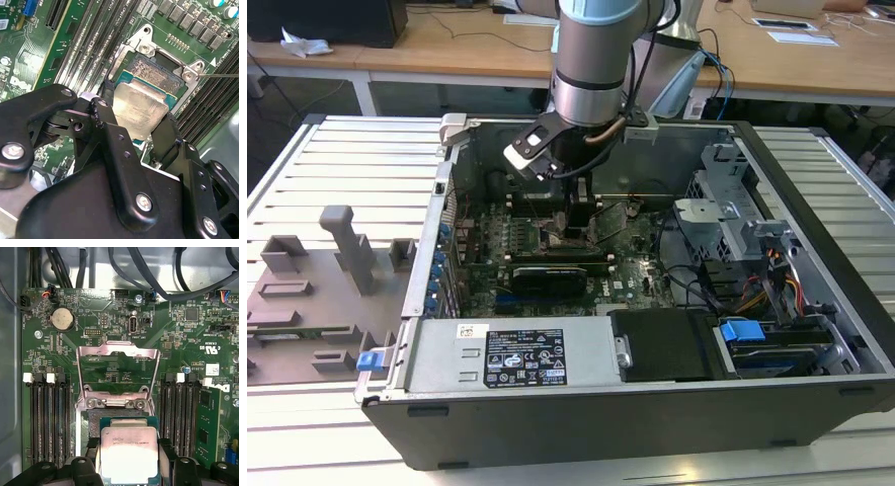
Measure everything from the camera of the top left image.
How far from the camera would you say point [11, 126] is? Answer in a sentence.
The range from the camera to point [11, 126] is 2.7 in.

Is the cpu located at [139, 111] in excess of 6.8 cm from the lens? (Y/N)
Y.

